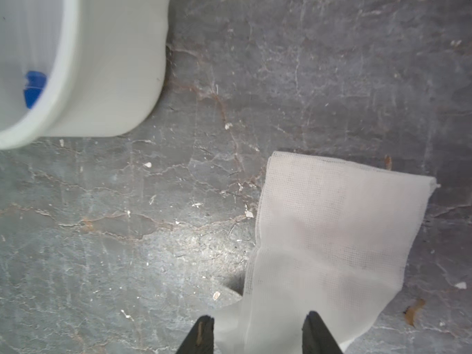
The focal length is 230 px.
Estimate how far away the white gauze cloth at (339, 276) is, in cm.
12.2
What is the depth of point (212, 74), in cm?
13.3
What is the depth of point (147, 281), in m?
0.163
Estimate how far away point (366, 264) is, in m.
0.124
